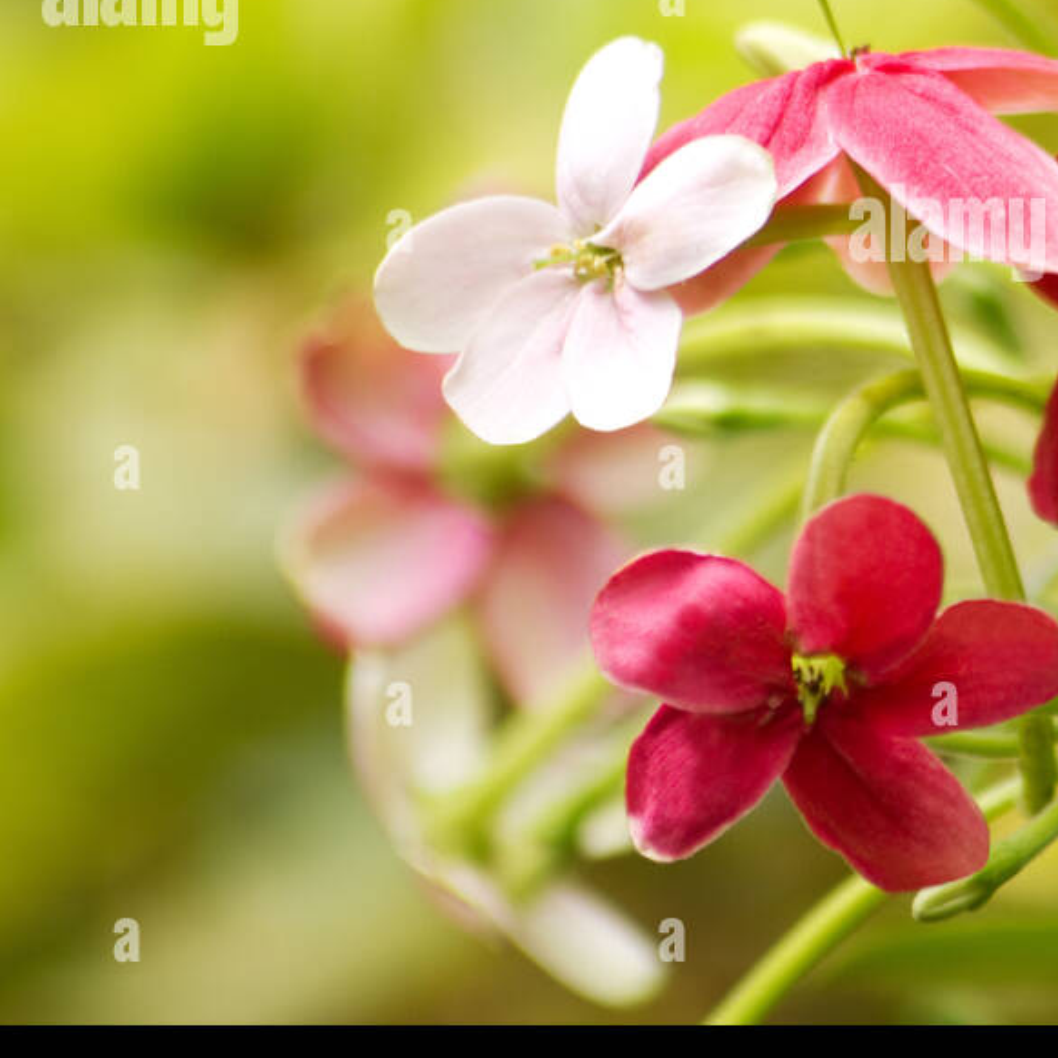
Distance, the petal located at [1038, 80] to the pink flower located at [931, 142]?
1.3cm
What's the depth of the pink flower located at [931, 142] in this frame?
20.5cm
Can you tell how far the pale pink flower located at [577, 264] is from the camera?
20.9cm
